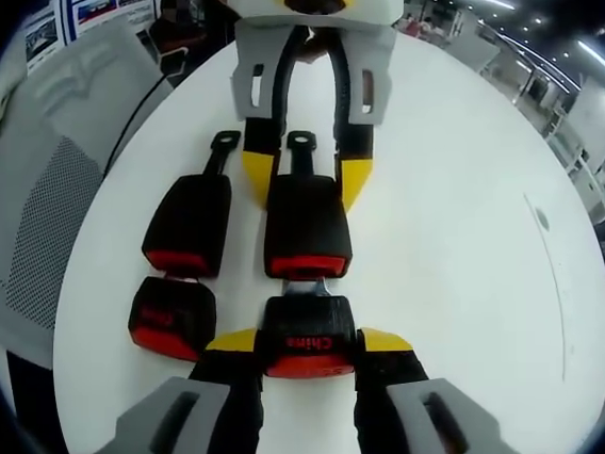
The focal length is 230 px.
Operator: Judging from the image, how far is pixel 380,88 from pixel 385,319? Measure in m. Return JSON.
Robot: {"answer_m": 0.147}
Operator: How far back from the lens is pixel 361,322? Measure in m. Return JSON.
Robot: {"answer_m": 0.135}
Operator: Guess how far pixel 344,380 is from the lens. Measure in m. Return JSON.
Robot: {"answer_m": 0.114}
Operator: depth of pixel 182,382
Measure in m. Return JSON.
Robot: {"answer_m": 0.054}
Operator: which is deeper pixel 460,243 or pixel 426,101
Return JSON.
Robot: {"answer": "pixel 426,101"}
